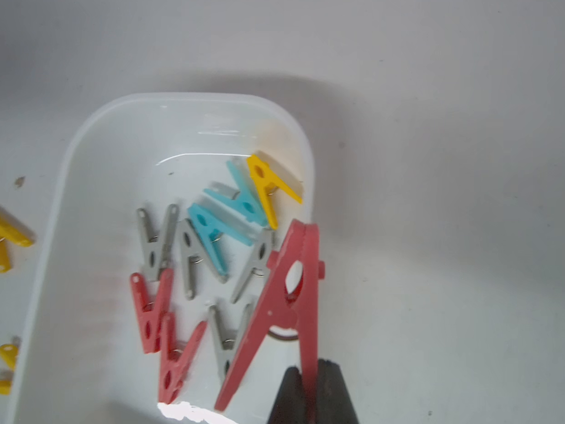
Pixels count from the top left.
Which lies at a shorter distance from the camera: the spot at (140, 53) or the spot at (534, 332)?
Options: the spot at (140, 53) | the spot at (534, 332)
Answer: the spot at (534, 332)
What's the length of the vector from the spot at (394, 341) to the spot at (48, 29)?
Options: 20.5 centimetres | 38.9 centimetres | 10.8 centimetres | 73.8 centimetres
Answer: 38.9 centimetres
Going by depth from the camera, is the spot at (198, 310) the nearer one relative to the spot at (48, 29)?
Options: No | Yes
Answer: Yes
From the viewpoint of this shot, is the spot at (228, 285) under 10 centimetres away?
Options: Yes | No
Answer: No
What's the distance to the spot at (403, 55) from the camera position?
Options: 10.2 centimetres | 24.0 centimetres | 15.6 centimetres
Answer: 24.0 centimetres
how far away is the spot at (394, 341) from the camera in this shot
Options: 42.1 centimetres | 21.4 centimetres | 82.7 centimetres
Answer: 21.4 centimetres
